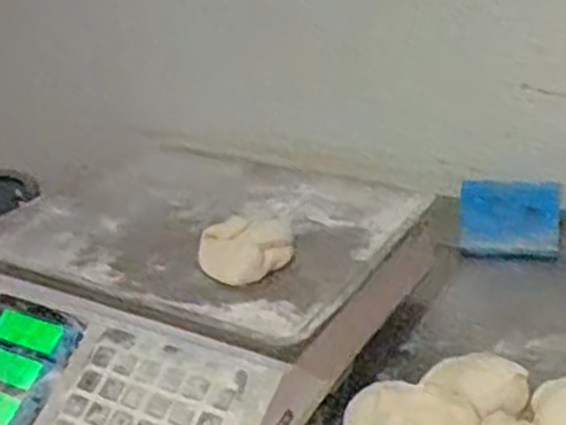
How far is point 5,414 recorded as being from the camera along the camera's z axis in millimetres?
606

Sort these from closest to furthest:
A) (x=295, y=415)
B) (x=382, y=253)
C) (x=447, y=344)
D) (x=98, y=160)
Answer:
(x=295, y=415), (x=382, y=253), (x=447, y=344), (x=98, y=160)

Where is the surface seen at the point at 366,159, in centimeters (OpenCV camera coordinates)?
(9.3, -5.9, 88.9)

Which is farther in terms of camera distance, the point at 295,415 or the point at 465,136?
the point at 465,136

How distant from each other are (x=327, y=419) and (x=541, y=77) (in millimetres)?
441

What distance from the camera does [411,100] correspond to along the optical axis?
2.851 ft

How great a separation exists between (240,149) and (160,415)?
36.9cm

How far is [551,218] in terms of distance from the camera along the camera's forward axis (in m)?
0.805

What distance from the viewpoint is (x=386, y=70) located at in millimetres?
866

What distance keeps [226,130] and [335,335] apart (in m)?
0.334

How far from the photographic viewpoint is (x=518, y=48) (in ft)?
2.753

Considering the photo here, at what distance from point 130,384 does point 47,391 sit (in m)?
0.073

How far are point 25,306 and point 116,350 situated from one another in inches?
4.52

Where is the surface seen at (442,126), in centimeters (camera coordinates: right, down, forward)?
(17.5, -9.4, 87.3)

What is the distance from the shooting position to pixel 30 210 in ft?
2.373

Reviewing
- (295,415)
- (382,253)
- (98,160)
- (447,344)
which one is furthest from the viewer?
(98,160)

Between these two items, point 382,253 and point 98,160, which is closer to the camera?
point 382,253

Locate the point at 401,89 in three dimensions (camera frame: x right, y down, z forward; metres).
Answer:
(0.129, -0.134, 0.869)

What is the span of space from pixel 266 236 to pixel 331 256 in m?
0.054

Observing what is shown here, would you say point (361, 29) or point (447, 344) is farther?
point (361, 29)

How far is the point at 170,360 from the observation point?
22.66 inches

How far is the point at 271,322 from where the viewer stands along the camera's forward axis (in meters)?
0.569

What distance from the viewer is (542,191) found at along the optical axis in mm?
805
